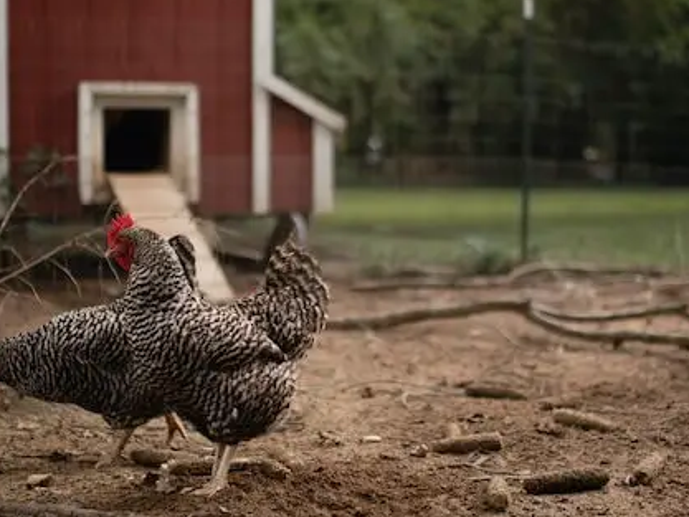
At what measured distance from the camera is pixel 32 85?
21.5ft

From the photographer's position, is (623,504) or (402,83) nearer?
(623,504)

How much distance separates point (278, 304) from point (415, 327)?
295 cm

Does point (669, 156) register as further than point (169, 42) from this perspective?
Yes

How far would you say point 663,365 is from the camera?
5.76 metres

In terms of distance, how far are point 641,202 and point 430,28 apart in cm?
216

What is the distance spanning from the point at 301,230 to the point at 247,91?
3.64 feet

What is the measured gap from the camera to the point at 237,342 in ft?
12.0

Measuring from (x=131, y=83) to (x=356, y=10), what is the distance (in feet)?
10.1

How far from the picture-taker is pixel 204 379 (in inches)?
143

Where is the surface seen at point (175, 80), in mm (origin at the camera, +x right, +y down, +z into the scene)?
(-935, -991, 6831)

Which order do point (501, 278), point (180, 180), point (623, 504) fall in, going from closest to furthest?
point (623, 504), point (180, 180), point (501, 278)

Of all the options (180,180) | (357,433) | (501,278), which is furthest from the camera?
(501,278)

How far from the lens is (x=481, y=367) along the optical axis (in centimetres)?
579

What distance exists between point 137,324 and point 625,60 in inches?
260

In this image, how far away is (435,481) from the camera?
378 centimetres

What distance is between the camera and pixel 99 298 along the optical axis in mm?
5124

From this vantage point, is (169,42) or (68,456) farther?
(169,42)

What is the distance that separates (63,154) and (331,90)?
287 cm

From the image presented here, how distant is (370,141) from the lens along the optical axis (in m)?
8.96

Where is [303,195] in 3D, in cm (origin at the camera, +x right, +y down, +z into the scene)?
(-25, -37, 732)

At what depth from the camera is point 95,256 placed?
5148 mm

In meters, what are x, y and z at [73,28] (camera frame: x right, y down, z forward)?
(-1.45, -1.23, 6.59)
